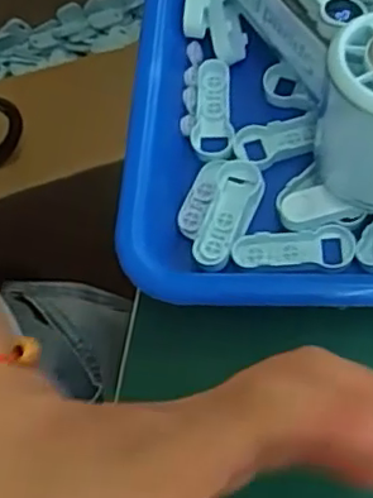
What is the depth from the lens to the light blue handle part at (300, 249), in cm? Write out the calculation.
Opposite edges: (233, 246), (355, 246)
True span across the line of sight ≈ 5.1 cm
Span in pixels = 355 − 233 = 122 px
Focal length ≈ 700 px
Depth = focal length × true span / span in pixels = 700 × 5.1 / 122 = 29.3 cm
